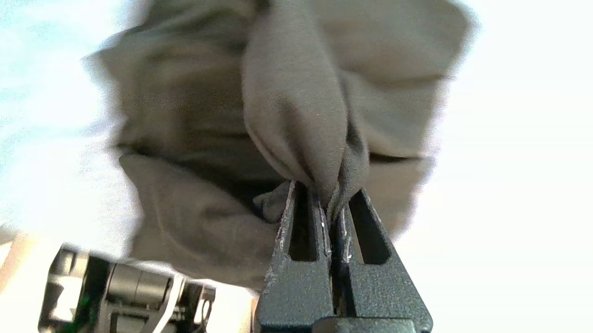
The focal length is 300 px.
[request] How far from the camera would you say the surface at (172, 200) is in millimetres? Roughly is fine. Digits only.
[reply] 199
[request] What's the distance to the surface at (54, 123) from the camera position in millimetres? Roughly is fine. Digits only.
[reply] 224
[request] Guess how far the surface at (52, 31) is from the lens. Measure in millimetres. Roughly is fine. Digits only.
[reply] 204
